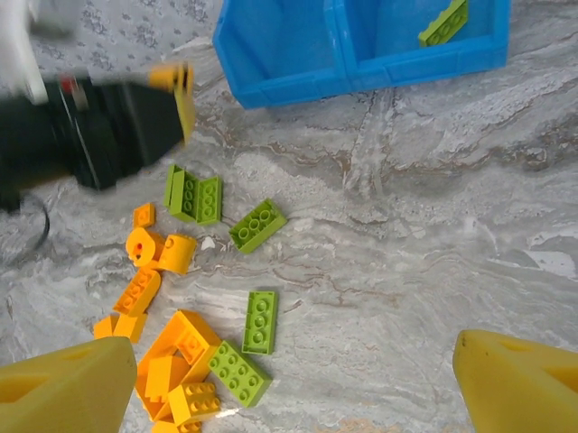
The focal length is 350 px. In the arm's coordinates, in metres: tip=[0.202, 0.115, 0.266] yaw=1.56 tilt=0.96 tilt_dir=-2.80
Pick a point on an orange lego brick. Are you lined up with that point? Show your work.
Orange lego brick: pixel (133, 302)
Going straight down, the gripper lands at: (425, 367)
Offset right in the image ≈ -0.329 m
Offset up in the image ≈ 0.083 m
Image right, in the arm's axes = (cos(yaw), sin(yaw)) = (cos(1.56), sin(1.56)) = (0.011, 1.000)
Image up, in the arm's axes = (-sin(yaw), cos(yaw)) = (-1.000, 0.011)
Move = offset right × image right + offset up × image up = -0.329 × (0.011, 1.000) + 0.083 × (-1.000, 0.011) = (-0.087, -0.328) m
Target = tip + move = (0.202, 0.115) + (-0.087, -0.328) = (0.115, -0.213) m
Distance to move = √((-0.087)² + (-0.328)²) = 0.339 m
Lined up (within 0.02 m)? 0.339 ≥ 0.02, so no
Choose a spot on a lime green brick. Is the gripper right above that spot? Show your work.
Lime green brick: pixel (442, 29)
Going straight down, the gripper lands at: (425, 367)
Offset right in the image ≈ 0.082 m
Offset up in the image ≈ 0.345 m
Image right, in the arm's axes = (cos(yaw), sin(yaw)) = (cos(1.56), sin(1.56)) = (0.011, 1.000)
Image up, in the arm's axes = (-sin(yaw), cos(yaw)) = (-1.000, 0.011)
Move = offset right × image right + offset up × image up = 0.082 × (0.011, 1.000) + 0.345 × (-1.000, 0.011) = (-0.344, 0.086) m
Target = tip + move = (0.202, 0.115) + (-0.344, 0.086) = (-0.142, 0.201) m
Distance to move = √((-0.344)² + 0.086²) = 0.355 m
Lined up (within 0.02 m)? 0.355 ≥ 0.02, so no
